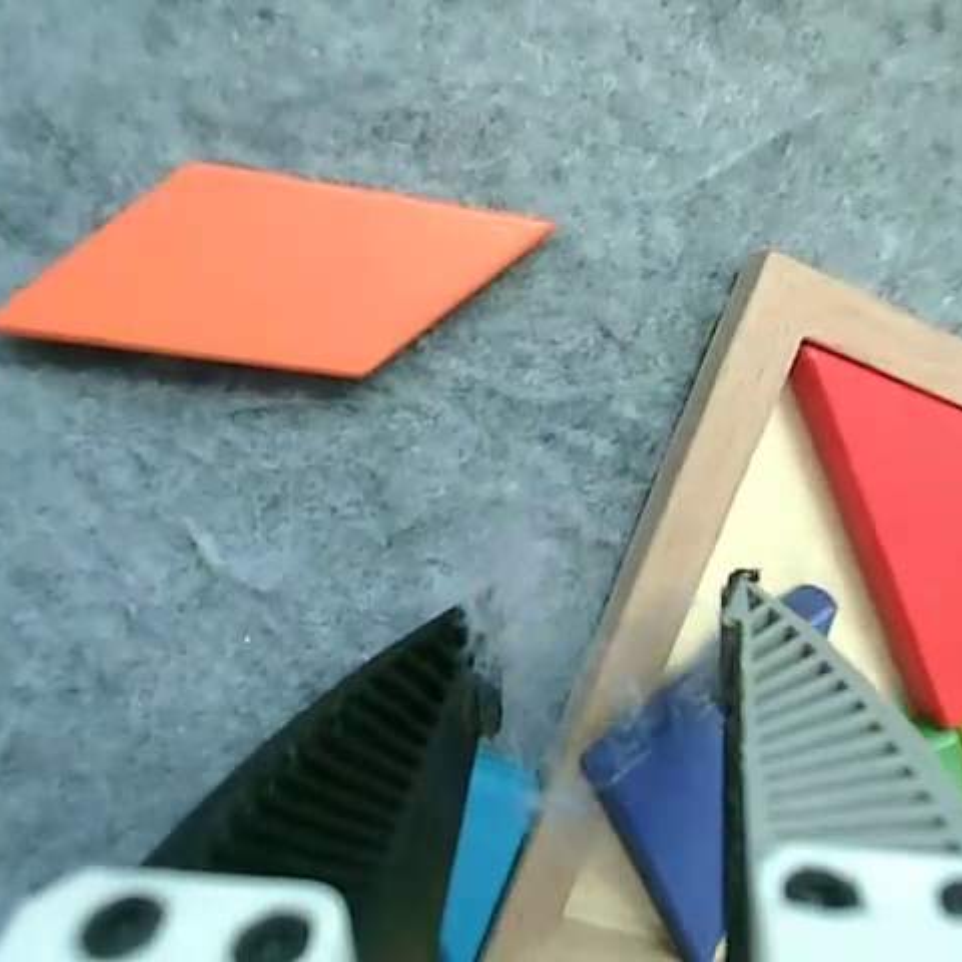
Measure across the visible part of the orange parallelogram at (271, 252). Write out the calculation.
Actual size ≈ 2.5 cm
Edge pixels: (257, 365), (282, 175)
Size in pixels = √((282 - 257)² + (365 - 175)²) = 192 px
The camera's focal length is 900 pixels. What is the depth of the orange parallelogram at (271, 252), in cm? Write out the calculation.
Distance from the camera = focal length × actual size / size in pixels = 900 × 2.5 / 192 = 11.7 cm
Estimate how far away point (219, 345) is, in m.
0.121
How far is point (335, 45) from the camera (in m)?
0.127
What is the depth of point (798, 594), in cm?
14.5
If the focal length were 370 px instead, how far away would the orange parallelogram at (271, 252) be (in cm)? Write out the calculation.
Distance from the camera = focal length × actual size / size in pixels = 370 × 2.5 / 192 = 4.8 cm
